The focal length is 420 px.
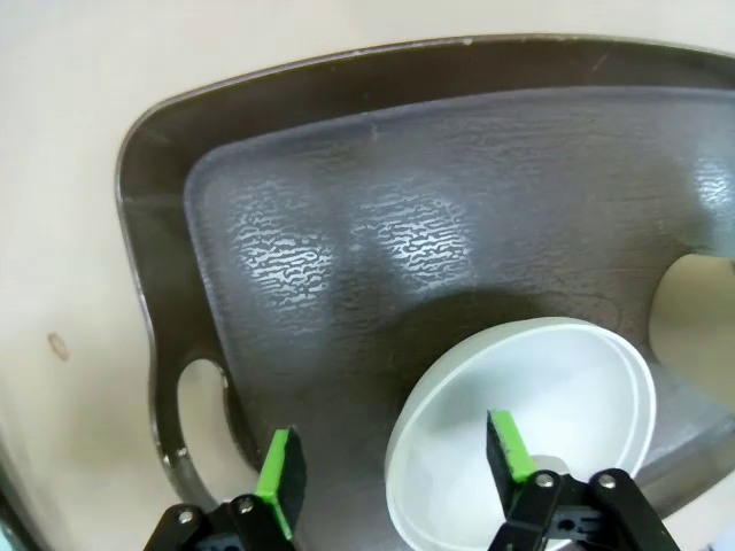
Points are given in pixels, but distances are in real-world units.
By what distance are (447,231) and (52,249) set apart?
6.70 inches

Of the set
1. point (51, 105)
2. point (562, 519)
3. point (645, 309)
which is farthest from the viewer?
point (645, 309)

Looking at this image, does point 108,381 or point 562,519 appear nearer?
point 562,519

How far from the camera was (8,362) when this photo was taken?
0.15m

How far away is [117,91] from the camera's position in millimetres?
135

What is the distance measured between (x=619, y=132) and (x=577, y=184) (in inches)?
1.60

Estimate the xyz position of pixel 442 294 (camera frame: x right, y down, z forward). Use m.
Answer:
(0.035, 0.004, 0.176)

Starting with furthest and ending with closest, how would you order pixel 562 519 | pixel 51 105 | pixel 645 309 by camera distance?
pixel 645 309 > pixel 51 105 > pixel 562 519

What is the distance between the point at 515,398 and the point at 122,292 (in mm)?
171

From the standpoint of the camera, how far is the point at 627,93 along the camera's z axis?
0.551 ft

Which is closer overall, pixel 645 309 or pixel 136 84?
pixel 136 84

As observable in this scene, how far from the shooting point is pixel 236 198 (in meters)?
0.16

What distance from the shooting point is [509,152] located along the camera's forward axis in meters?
0.17

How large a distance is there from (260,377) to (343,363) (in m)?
0.04

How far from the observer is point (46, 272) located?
0.14 meters

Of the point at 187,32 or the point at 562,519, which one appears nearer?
the point at 562,519

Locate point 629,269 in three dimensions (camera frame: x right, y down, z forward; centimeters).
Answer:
(13.8, -0.8, 18.4)

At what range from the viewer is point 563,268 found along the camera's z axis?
179mm

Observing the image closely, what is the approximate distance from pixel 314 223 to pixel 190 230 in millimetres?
50

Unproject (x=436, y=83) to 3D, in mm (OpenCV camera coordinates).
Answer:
(31, -83, 156)

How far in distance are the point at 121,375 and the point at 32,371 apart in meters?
0.05

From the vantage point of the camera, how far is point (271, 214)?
0.16 meters

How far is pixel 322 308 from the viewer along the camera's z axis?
0.566 feet
